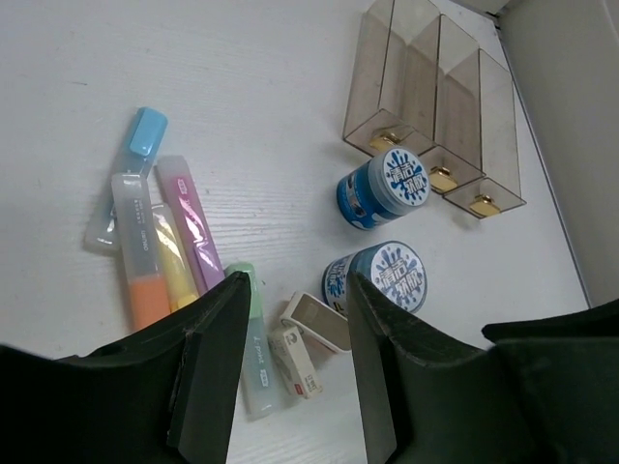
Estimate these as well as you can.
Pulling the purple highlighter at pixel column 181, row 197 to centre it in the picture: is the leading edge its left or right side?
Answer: Right.
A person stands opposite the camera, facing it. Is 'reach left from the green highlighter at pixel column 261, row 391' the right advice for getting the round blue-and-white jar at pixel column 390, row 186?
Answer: Yes.
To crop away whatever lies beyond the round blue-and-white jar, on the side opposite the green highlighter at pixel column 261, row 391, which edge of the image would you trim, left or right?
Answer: Right.
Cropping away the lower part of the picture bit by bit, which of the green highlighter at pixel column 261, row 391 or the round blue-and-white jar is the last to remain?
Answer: The round blue-and-white jar.
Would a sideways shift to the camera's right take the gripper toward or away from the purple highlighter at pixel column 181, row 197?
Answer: Away from.
